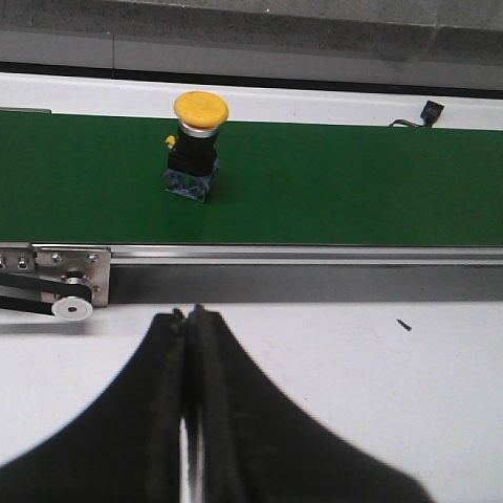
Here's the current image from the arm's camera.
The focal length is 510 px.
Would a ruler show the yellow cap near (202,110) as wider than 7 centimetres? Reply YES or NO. NO
